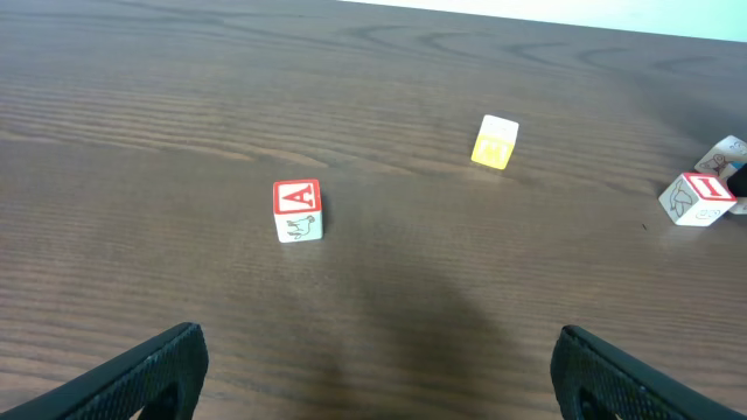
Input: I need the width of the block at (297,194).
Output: 3.0 centimeters.
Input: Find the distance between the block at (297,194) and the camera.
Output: 25.0 centimeters.
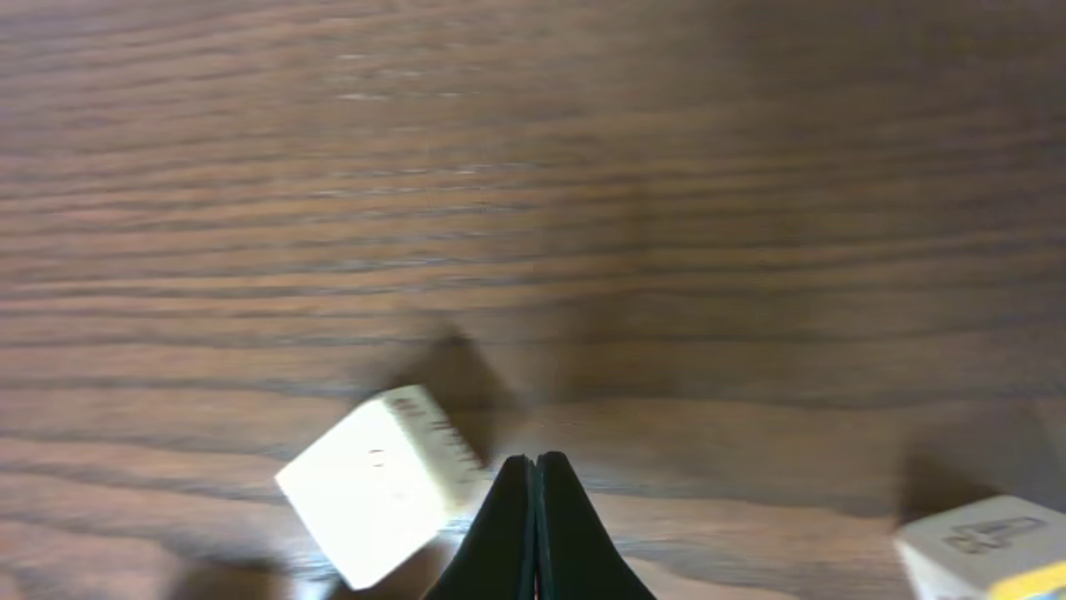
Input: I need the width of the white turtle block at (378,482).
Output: 4.0 centimeters.
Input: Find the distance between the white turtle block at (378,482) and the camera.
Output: 11.2 centimeters.
